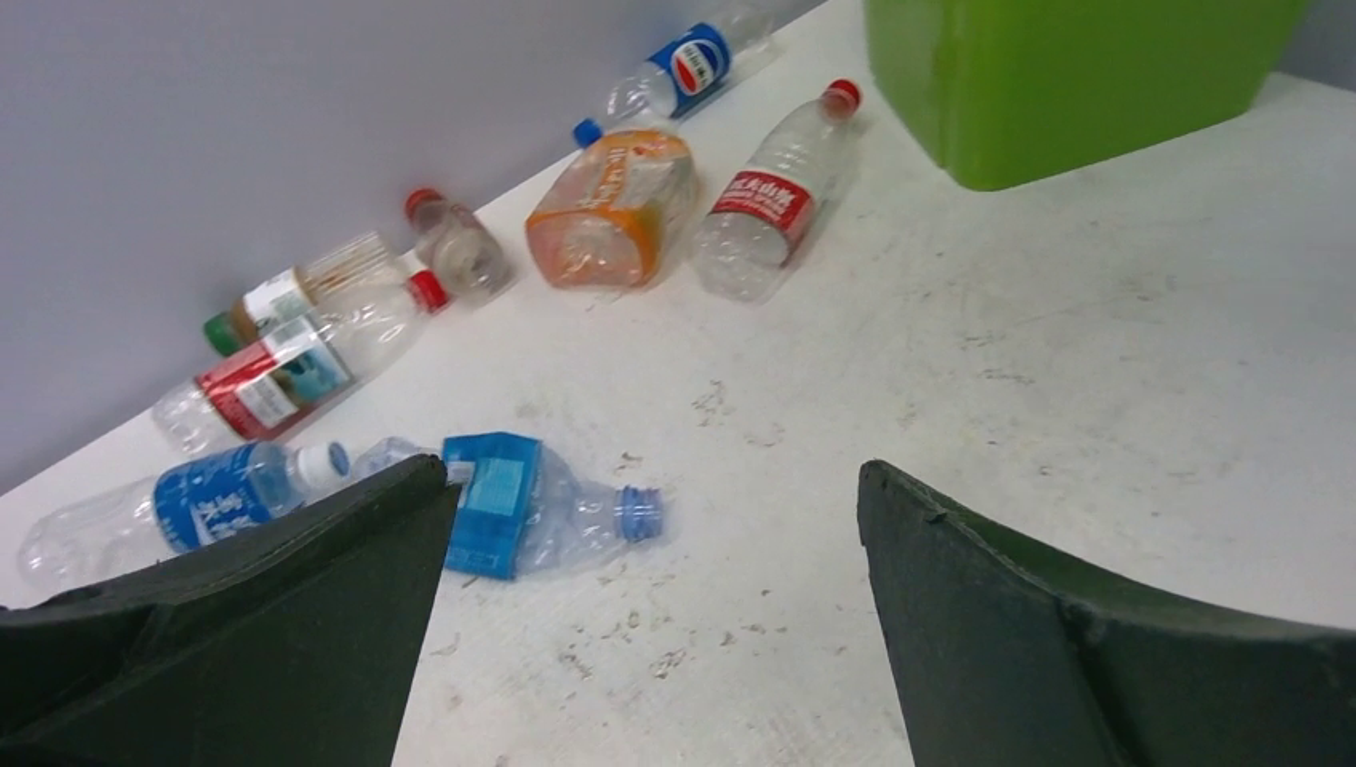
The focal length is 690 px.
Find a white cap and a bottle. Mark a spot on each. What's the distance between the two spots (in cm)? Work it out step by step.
White cap: pixel (322, 459), depth ≈ 46.9 cm
Bottle: pixel (765, 208), depth ≈ 50.1 cm
Gap in the image plane ≈ 35.4 cm
Depth gap = 50.1 - 46.9 = 3.2 cm
Total distance = sqrt(gap in the image plane^2 + depth gap^2) = sqrt(35.4^2 + 3.2^2) = 35.5 cm
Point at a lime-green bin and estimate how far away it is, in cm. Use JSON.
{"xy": [1033, 87], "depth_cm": 45.8}
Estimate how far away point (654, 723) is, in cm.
35.7
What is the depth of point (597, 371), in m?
0.513
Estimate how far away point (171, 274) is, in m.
0.567
